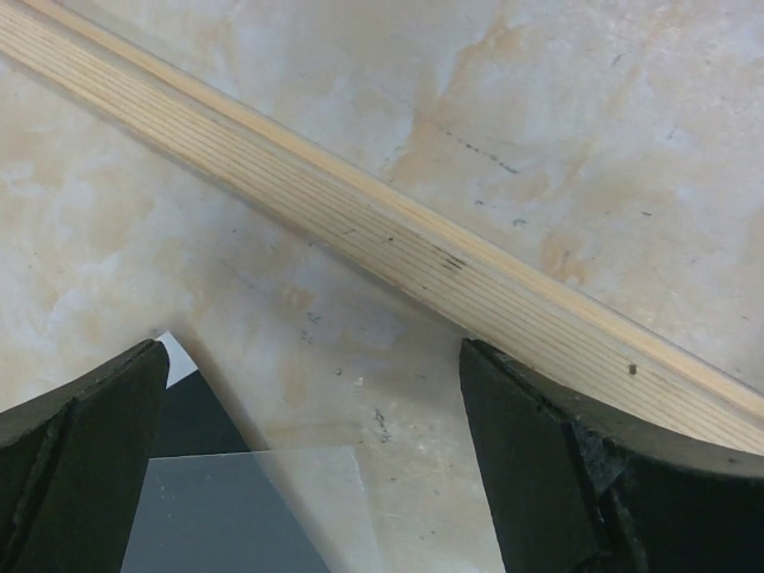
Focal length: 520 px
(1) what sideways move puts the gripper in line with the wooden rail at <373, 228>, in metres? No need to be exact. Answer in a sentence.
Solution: Centering the tool tip on the wooden rail at <373, 228> calls for a sideways translation of 0.02 metres to the right.
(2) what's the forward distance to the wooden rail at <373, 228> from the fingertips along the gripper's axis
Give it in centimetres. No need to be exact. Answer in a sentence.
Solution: The forward distance from the fingertips along the tool axis to the wooden rail at <373, 228> is 3 centimetres.
